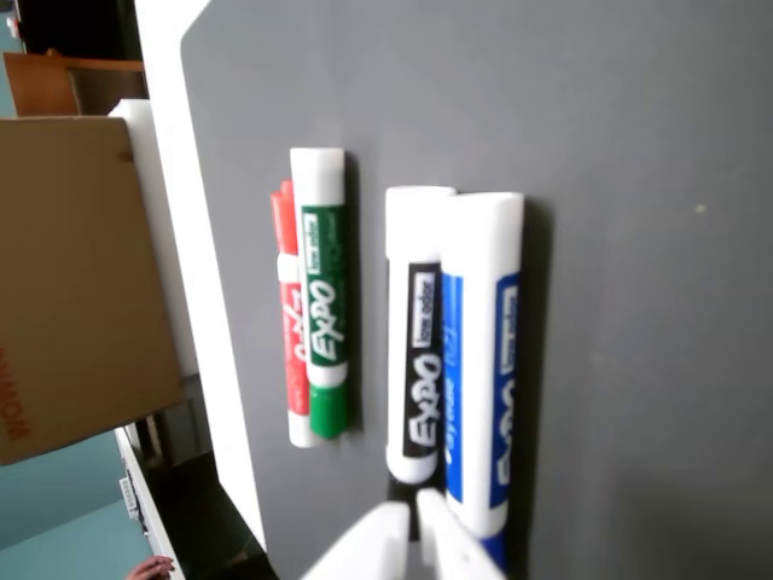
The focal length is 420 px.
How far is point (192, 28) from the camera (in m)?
0.246
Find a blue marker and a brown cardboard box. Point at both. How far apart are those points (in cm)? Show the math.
Blue marker: at (482, 364), depth ~ 9.9 cm
Brown cardboard box: at (74, 291), depth ~ 57.1 cm
Gap across the image ~ 44.5 cm
Depth gap = 57.1 - 9.9 = 47.2 cm
Distance = sqrt(gap across the image**2 + depth gap**2) = sqrt(44.5**2 + 47.2**2) = 64.9 cm
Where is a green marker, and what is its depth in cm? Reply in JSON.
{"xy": [324, 301], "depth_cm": 16.0}
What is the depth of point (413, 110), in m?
0.121
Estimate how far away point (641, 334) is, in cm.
8.5
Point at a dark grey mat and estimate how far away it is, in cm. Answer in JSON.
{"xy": [629, 146], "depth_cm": 7.9}
